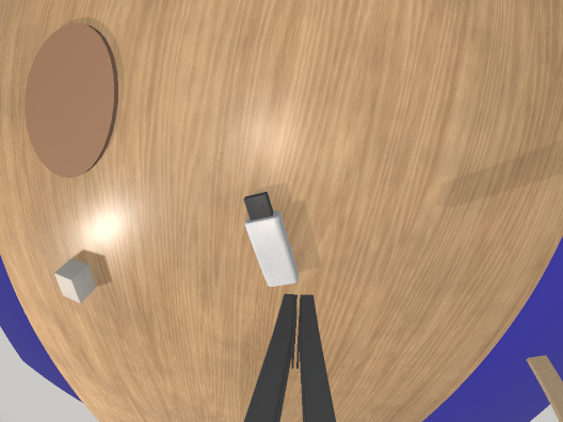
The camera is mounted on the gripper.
- In this image, is the coaster at pixel (71,99) over 30 cm away from the camera? Write 1 for yes and 0 for no.
- 0
- i need the depth for the block at pixel (75,280)
- Roughly 16.4 cm.
- What depth would a depth sensor at the camera report for the USB stick at pixel (270,241)?
- Maybe 13.9 cm.
- camera to the point at (109,206) distance pls
- Its depth is about 15.7 cm.
- How far do you reckon the USB stick at pixel (270,241) is from the point at (223,298)?
- Somewhere around 6.4 cm.
